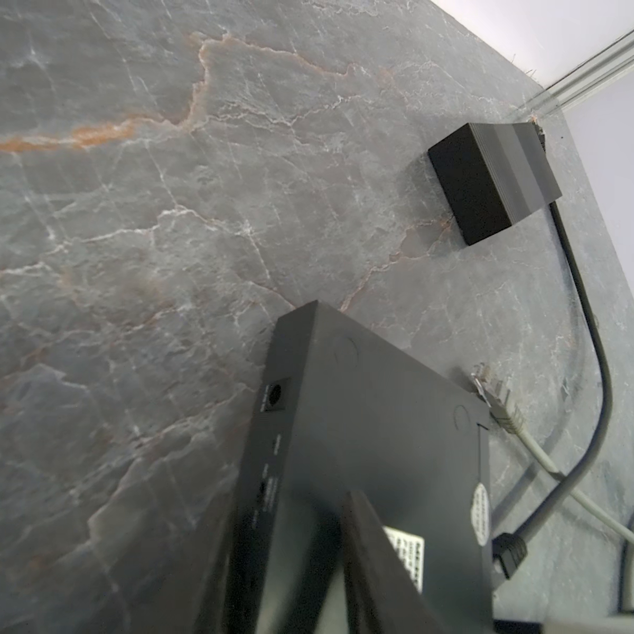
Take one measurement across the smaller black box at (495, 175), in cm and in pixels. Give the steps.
Physical size ~ 6.3 cm
Edges: (473, 123), (516, 222)
Size in pixels = sqrt((516 - 473)**2 + (222 - 123)**2) = 108 px
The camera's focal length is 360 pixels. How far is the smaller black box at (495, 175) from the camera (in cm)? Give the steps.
Distance from the camera = focal length * physical size / size in pixels = 360 * 6.3 / 108 = 21.0 cm
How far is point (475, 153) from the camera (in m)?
0.219
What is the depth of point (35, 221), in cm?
9.6
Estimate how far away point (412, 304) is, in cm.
18.6
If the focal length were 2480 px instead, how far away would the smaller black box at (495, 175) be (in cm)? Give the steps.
Distance from the camera = focal length * physical size / size in pixels = 2480 * 6.3 / 108 = 144.7 cm
